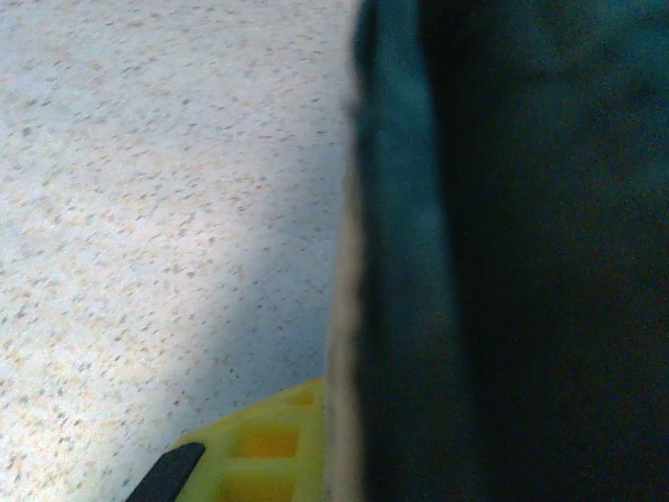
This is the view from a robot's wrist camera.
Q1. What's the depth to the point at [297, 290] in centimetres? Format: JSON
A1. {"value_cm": 27.9}

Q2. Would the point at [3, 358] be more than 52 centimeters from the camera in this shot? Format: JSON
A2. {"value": false}

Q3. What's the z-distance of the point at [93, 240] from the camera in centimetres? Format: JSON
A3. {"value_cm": 24.6}

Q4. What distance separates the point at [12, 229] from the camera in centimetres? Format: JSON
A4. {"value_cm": 23.4}

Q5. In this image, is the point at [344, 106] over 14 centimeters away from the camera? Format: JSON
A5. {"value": true}

